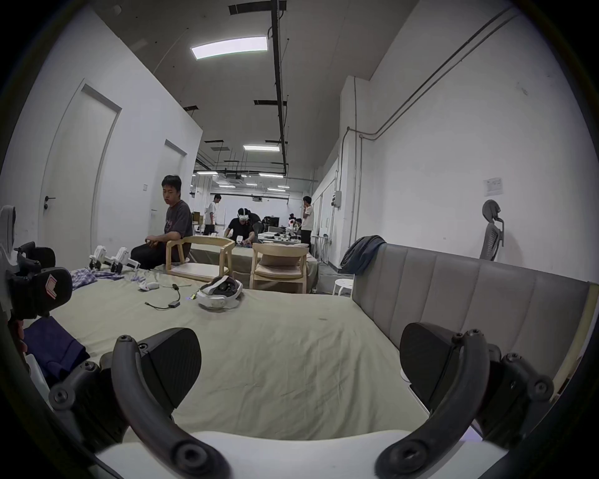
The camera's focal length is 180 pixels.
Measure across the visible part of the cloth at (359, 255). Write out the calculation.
Real size ~ 25.1 cm
Edges: (346, 273), (374, 235)
Apparent size = sqrt((374 - 346)**2 + (273 - 235)**2) = 47 px
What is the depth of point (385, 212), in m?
3.138
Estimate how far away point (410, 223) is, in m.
2.359
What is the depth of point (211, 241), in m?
1.628
